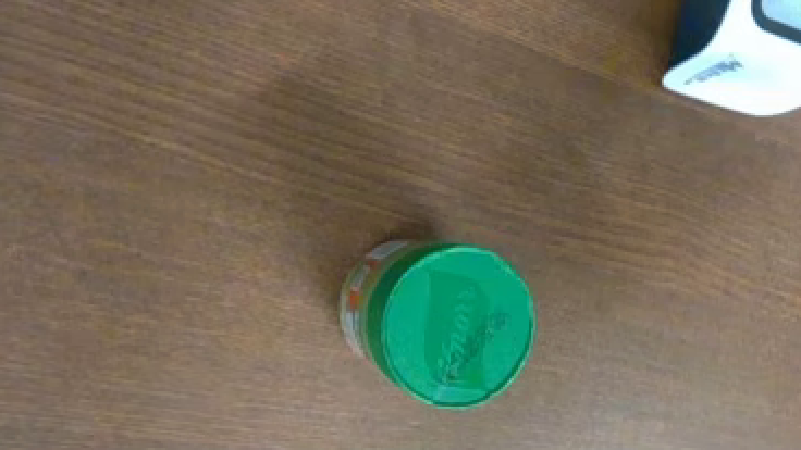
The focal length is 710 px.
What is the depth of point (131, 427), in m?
0.313
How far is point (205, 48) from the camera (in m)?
0.314
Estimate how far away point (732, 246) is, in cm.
43.7
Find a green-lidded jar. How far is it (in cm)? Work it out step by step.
Pixel: (436, 294)
Opposite edges: (396, 384), (481, 248)
Apparent size = sqrt((481 - 396)^2 + (384 - 248)^2) = 160 px
Real size ≈ 6.3 cm
Depth = focal length * real size / apparent size = 710 * 6.3 / 160 = 28.0 cm
